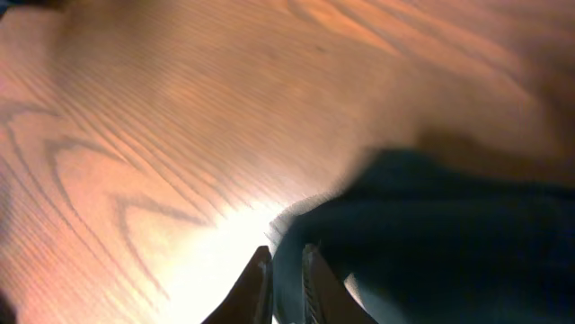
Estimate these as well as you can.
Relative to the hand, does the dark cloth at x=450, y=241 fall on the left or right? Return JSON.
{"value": "right"}
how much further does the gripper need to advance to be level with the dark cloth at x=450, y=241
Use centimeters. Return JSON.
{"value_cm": 7.7}
